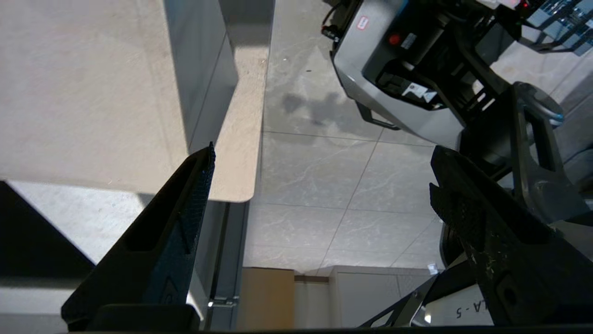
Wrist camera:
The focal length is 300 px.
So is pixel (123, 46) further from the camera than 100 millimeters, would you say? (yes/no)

Yes.

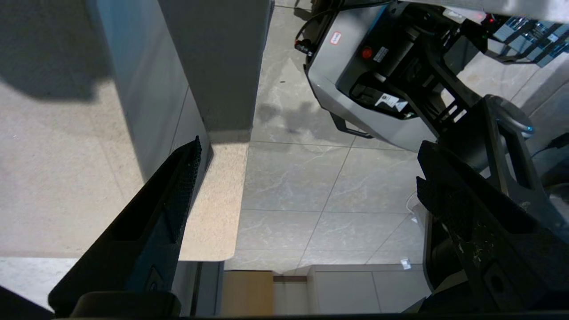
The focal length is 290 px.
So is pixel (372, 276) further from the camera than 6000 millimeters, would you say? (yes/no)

No.

